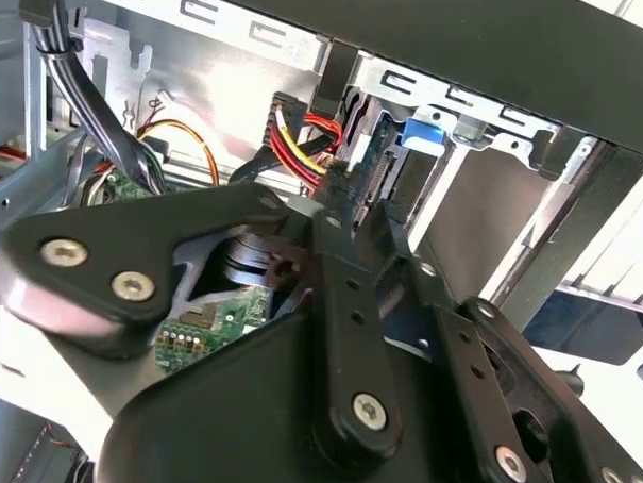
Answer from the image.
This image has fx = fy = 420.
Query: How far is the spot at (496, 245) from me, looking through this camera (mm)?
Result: Its depth is about 233 mm.
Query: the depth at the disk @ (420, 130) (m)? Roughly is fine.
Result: 0.17 m or so.
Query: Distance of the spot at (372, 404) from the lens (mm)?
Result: Somewhere near 66 mm.
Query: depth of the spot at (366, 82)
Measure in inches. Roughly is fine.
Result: Approximately 6 in.
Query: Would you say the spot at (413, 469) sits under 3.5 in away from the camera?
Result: Yes
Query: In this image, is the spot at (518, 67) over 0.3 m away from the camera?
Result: No
